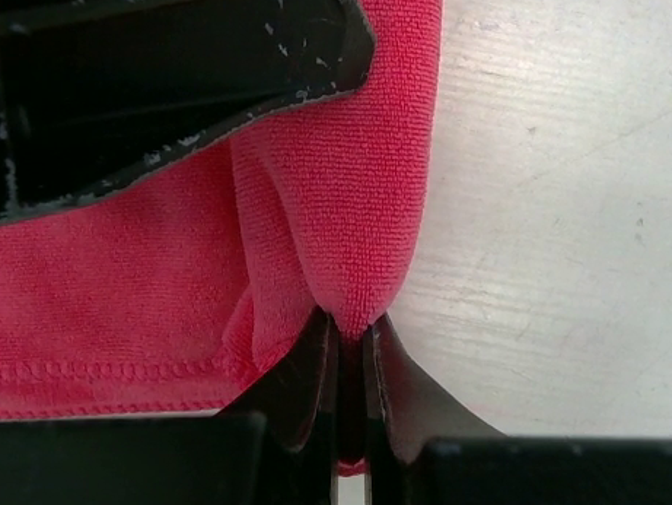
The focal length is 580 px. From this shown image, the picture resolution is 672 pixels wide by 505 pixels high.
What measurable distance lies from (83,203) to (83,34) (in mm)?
21

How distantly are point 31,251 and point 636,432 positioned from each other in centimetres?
19.7

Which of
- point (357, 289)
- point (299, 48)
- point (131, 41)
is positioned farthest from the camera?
point (357, 289)

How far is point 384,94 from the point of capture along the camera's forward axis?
0.12 meters

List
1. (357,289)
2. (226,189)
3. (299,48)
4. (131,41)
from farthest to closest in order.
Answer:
(226,189) → (357,289) → (299,48) → (131,41)

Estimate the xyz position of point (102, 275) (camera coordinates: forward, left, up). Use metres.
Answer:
(0.163, 0.065, -0.006)

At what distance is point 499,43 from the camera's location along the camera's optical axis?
0.524 ft

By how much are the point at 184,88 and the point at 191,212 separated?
0.246 feet

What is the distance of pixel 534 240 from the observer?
17.3cm

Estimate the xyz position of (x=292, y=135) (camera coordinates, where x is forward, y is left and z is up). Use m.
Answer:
(0.125, 0.009, 0.025)

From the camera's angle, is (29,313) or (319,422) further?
(29,313)

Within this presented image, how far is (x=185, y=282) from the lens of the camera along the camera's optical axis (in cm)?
16.3

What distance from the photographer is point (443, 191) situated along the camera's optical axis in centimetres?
16.9

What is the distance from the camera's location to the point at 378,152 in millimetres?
125

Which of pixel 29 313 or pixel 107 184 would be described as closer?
pixel 107 184

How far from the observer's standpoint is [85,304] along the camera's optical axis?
16.5 cm

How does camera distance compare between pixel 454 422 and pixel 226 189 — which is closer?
pixel 454 422

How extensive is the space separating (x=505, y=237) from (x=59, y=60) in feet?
0.44

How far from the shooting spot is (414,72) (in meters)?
0.13

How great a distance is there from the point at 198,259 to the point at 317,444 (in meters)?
0.10

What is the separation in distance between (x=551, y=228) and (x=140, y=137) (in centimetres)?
12.9

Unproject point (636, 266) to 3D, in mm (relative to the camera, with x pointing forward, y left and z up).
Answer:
(175, -94, -4)

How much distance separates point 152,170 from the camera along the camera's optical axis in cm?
8.3
